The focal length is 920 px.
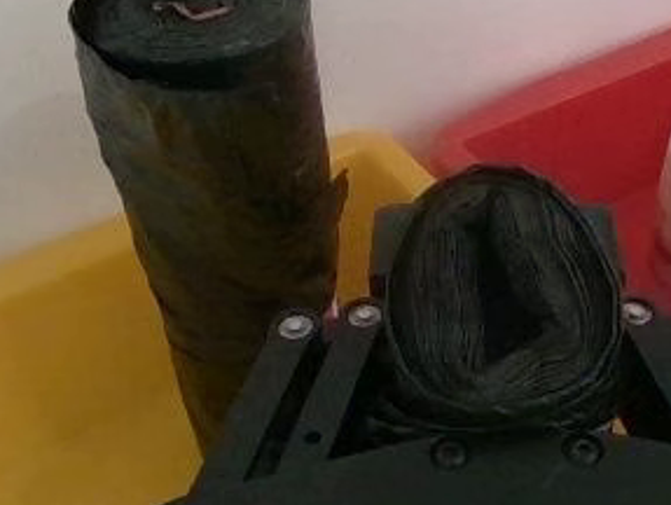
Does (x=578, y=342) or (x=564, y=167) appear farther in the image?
(x=564, y=167)

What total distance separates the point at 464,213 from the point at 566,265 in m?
0.019

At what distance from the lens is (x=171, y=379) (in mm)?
309

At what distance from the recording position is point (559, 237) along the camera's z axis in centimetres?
15.0

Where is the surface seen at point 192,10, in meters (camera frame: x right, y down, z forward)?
(-0.028, -0.049, 0.187)

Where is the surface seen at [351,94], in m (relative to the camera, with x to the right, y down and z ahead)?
(0.006, -0.051, 0.294)

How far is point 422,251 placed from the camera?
0.499ft

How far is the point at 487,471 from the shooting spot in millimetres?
114

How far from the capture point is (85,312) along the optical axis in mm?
277

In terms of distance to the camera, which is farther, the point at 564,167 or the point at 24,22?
the point at 564,167

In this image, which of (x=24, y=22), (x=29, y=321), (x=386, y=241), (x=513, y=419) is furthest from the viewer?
(x=29, y=321)

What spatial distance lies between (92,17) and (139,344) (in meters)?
0.130

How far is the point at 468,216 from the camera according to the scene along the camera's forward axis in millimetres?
154

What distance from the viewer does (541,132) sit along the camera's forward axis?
0.322 metres

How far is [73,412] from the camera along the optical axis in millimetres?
296

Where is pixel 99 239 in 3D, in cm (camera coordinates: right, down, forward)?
(-6.6, -0.4, 27.3)

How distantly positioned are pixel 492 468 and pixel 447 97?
0.716 feet

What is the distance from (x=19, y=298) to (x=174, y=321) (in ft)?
0.194

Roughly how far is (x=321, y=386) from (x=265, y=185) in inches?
2.43

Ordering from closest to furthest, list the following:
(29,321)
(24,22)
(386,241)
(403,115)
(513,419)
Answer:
(513,419), (386,241), (24,22), (29,321), (403,115)

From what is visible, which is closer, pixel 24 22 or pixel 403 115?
pixel 24 22

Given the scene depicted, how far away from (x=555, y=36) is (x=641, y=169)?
0.240 ft

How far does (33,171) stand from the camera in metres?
0.254
